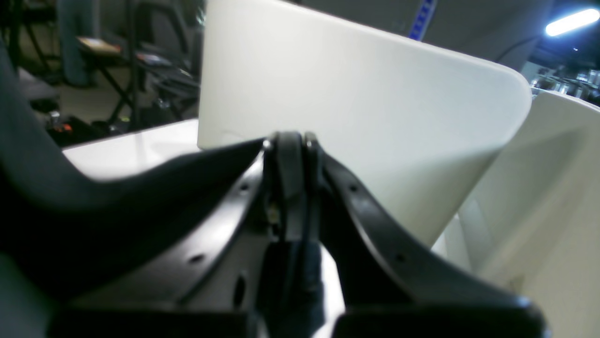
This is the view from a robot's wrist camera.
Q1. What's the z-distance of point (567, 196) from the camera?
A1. ~453mm

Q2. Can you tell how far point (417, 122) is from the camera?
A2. ~502mm

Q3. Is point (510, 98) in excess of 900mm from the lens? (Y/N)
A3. N

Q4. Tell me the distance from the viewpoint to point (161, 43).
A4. ~1937mm

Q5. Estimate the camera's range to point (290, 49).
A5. ~559mm

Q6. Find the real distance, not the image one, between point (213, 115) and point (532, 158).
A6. ~819mm

